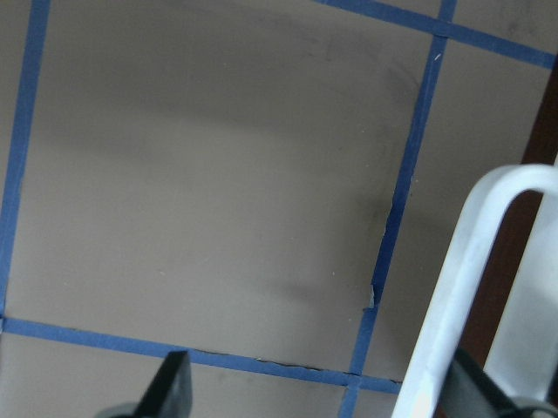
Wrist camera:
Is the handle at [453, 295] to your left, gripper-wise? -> No
